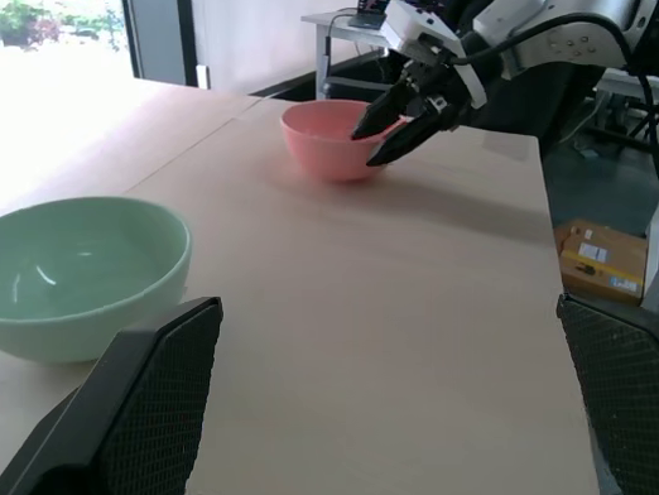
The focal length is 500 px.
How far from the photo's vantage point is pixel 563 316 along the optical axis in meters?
0.097

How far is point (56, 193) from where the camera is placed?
1.472 ft

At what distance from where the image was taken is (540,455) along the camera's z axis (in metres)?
0.237

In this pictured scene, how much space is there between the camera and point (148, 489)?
6.7 centimetres

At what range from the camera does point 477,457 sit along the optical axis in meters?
0.235

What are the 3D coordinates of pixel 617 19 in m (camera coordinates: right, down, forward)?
(0.204, -0.162, 0.350)

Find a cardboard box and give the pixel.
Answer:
[605,260]

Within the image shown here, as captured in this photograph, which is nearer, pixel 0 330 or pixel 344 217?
pixel 0 330

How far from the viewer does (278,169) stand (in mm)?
508

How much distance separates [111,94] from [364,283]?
54.6 centimetres

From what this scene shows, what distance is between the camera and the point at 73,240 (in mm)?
340

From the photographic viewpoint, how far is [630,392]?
0.243 ft

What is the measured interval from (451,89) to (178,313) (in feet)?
1.209

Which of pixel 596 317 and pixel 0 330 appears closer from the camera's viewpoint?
pixel 596 317

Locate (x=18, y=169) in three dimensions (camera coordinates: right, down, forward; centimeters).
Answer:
(-29.9, -7.5, 48.9)

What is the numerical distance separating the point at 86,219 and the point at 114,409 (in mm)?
312

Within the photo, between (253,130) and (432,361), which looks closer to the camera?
(432,361)

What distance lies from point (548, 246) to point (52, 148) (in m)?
0.499
